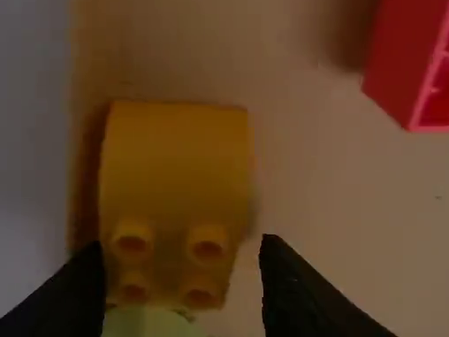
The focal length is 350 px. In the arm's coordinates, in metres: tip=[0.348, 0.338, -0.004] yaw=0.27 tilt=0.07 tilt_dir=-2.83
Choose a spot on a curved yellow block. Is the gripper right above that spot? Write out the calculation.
Curved yellow block: pixel (175, 154)
Where the gripper would land: (186, 256)
Error right in the image ≈ -0.002 m
Error up in the image ≈ 0.034 m
Image right, in the arm's axes = (cos(yaw), sin(yaw)) = (cos(0.27), sin(0.27)) = (0.964, 0.267)
Image up, in the arm's axes = (-sin(yaw), cos(yaw)) = (-0.267, 0.964)
Move = error right × image right + error up × image up = -0.002 × (0.964, 0.267) + 0.034 × (-0.267, 0.964) = (-0.011, 0.032) m
Goal = tip + move = (0.348, 0.338) + (-0.011, 0.032) = (0.337, 0.370) m
Distance to move = √((-0.011)² + 0.032²) = 0.034 m
Lined up (within 0.02 m)? 0.034 ≥ 0.02, so no
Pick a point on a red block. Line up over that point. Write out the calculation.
Red block: pixel (414, 29)
Where the gripper would land: (186, 256)
Error right in the image ≈ 0.040 m
Error up in the image ≈ 0.063 m
Image right, in the arm's axes = (cos(yaw), sin(yaw)) = (cos(0.27), sin(0.27)) = (0.964, 0.267)
Image up, in the arm's axes = (-sin(yaw), cos(yaw)) = (-0.267, 0.964)
Move = error right × image right + error up × image up = 0.040 × (0.964, 0.267) + 0.063 × (-0.267, 0.964) = (0.022, 0.071) m
Goal = tip + move = (0.348, 0.338) + (0.022, 0.071) = (0.370, 0.409) m
Distance to move = √(0.022² + 0.071²) = 0.074 m
Lined up before moving (within 0.02 m)? 0.074 ≥ 0.02, so no
